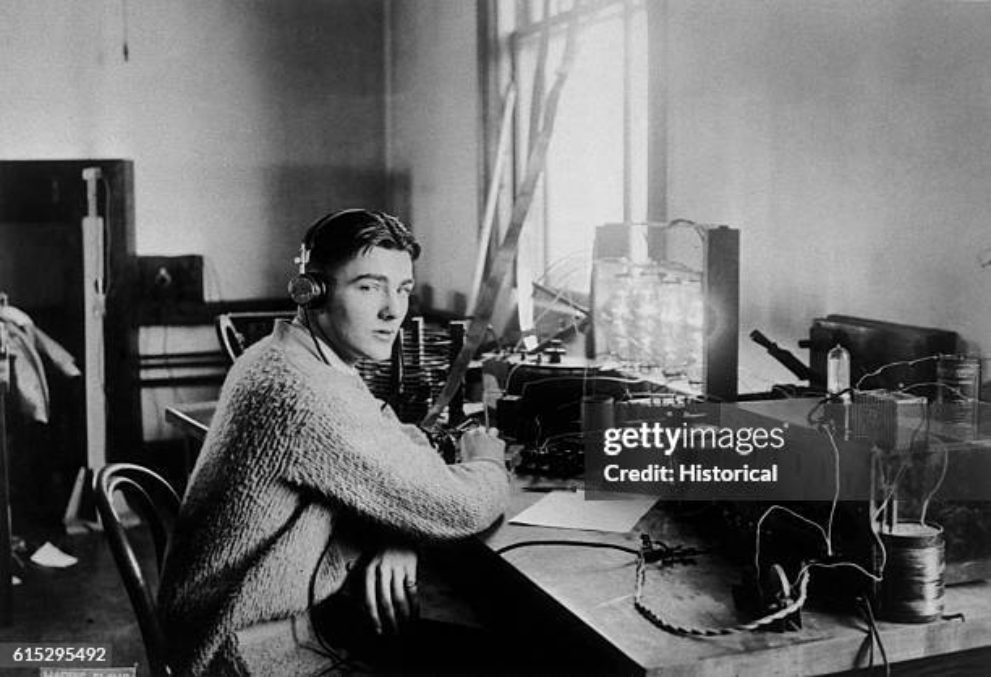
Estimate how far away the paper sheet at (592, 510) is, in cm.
178.1
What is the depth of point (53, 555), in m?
3.777
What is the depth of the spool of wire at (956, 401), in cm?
167.0
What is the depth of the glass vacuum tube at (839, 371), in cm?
198.2
